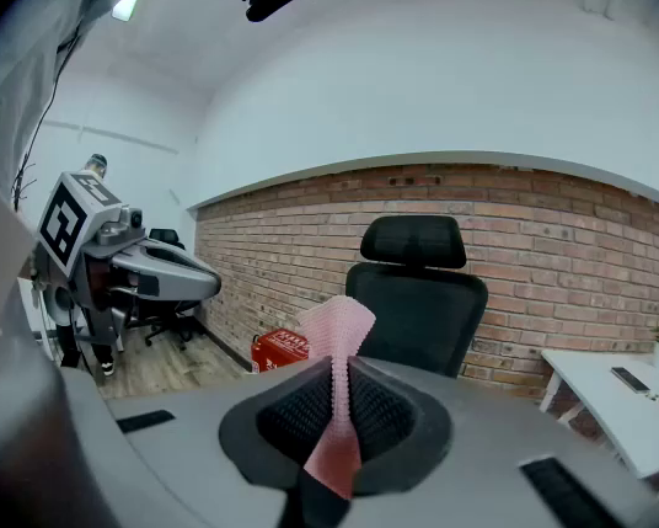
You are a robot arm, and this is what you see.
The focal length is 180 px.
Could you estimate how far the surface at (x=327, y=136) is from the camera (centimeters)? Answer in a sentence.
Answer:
The surface at (x=327, y=136) sits 86 cm from the camera.
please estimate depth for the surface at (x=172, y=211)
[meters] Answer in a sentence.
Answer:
The estimated depth of the surface at (x=172, y=211) from the camera is 2.06 m.
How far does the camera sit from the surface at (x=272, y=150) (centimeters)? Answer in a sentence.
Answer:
The depth of the surface at (x=272, y=150) is 110 cm.
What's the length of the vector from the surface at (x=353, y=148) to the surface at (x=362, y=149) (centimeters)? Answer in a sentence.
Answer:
The surface at (x=362, y=149) lies at a distance from the surface at (x=353, y=148) of about 5 cm.
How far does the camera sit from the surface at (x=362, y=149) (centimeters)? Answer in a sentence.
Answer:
In this image, the depth of the surface at (x=362, y=149) is roughly 76 cm.
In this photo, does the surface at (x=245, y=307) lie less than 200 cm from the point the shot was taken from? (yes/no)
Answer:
Yes
